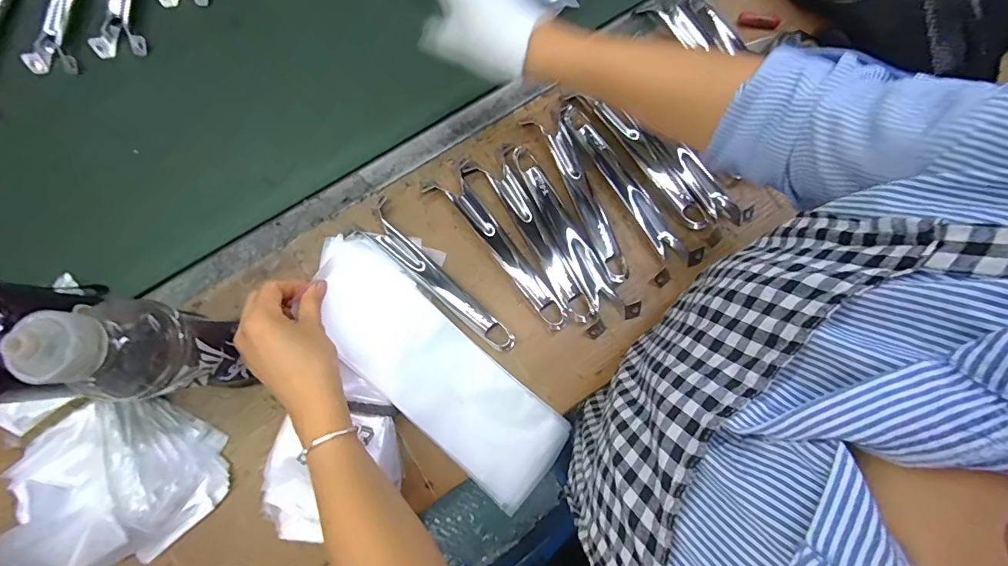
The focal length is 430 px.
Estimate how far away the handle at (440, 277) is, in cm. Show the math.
Edge pixels: (363, 230), (508, 350)
Actual span ≈ 20.1 cm
Span in the image = √((508 − 363)² + (350 − 230)²) = 188 px
Distance from the camera = focal length × actual span ÷ span in the image = 430 × 20.1 ÷ 188 = 46.0 cm
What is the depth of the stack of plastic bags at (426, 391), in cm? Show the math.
Edge pixels: (319, 261), (548, 471)
Actual span ≈ 31.6 cm
Span in the image = √((548 − 319)² + (471 − 261)²) = 311 px
Distance from the camera = focal length × actual span ÷ span in the image = 430 × 31.6 ÷ 311 = 43.7 cm
